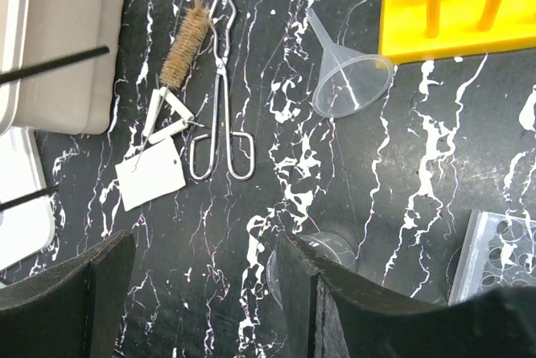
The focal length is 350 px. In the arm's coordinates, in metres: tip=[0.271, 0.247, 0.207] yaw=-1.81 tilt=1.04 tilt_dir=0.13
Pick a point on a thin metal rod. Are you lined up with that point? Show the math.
Thin metal rod: pixel (20, 72)
Going straight down, the gripper lands at: (322, 227)
Gap right in the image ≈ -0.228 m
Gap up in the image ≈ 0.140 m
Image right, in the arm's axes = (cos(yaw), sin(yaw)) = (cos(-1.81), sin(-1.81)) = (-0.237, -0.972)
Image up, in the arm's axes = (-sin(yaw), cos(yaw)) = (0.972, -0.237)
Move = gap right * image right + gap up * image up = -0.228 * (-0.237, -0.972) + 0.140 * (0.972, -0.237) = (0.190, 0.188) m
Target = tip + move = (0.271, 0.247) + (0.190, 0.188) = (0.461, 0.435) m
Distance to move = sqrt(0.190^2 + 0.188^2) = 0.267 m
Lined up (within 0.02 m)? 0.267 >= 0.02, so no
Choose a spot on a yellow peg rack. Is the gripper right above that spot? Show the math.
Yellow peg rack: pixel (430, 28)
Going straight down, the gripper lands at: (322, 227)
Gap right in the image ≈ 0.090 m
Gap up in the image ≈ 0.145 m
Image right, in the arm's axes = (cos(yaw), sin(yaw)) = (cos(-1.81), sin(-1.81)) = (-0.237, -0.972)
Image up, in the arm's axes = (-sin(yaw), cos(yaw)) = (0.972, -0.237)
Move = gap right * image right + gap up * image up = 0.090 * (-0.237, -0.972) + 0.145 * (0.972, -0.237) = (0.120, -0.122) m
Target = tip + move = (0.271, 0.247) + (0.120, -0.122) = (0.391, 0.125) m
Distance to move = sqrt(0.120^2 + (-0.122)^2) = 0.171 m
Lined up (within 0.02 m)? 0.171 >= 0.02, so no
